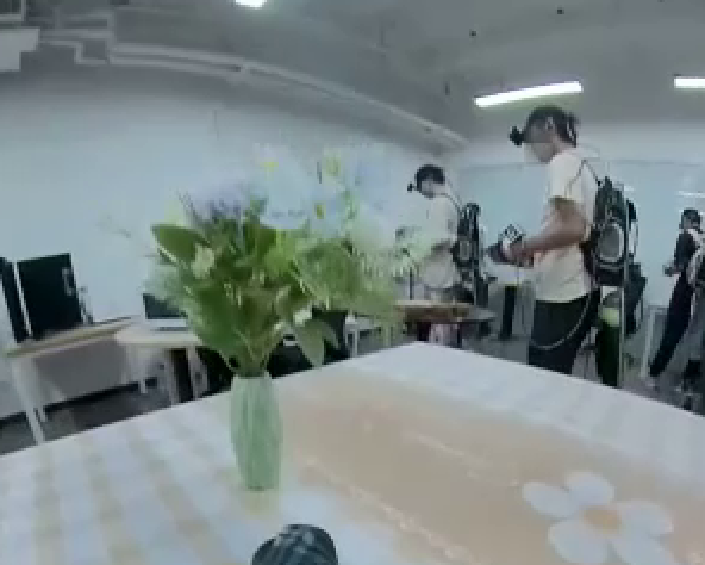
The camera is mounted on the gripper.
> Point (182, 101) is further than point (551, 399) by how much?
~281.8 cm.
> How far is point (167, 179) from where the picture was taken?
~338.3 cm.
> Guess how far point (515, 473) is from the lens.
~41.3 cm.
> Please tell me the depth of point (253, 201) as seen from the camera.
~24.8 cm.
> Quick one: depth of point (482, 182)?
~637.5 cm.
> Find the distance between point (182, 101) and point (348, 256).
~409.4 cm.
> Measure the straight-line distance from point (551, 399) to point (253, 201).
~67.6 cm.
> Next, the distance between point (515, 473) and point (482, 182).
~655.0 cm.
